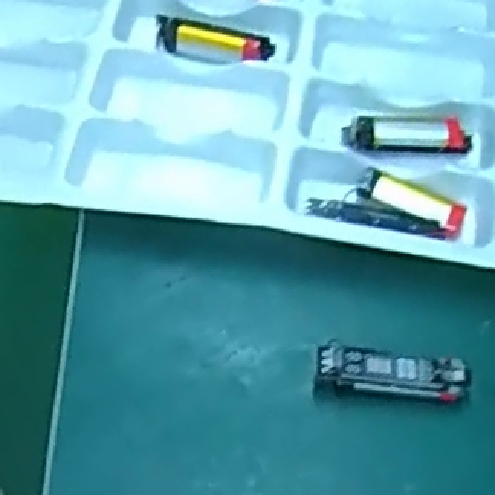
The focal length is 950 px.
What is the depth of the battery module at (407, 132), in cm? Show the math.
Edge pixels: (342, 136), (471, 136)
Physical span ≈ 6.8 cm
Span in the image = 471 - 342 = 129 px
Distance from the camera = focal length × physical span / span in the image = 950 × 6.8 / 129 = 50.1 cm
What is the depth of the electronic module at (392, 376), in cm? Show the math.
Edge pixels: (315, 366), (470, 385)
Physical span ≈ 7.1 cm
Span in the image = √((470 - 315)² + (385 - 366)²) = 156 px
Distance from the camera = focal length × physical span / span in the image = 950 × 7.1 / 156 = 43.2 cm
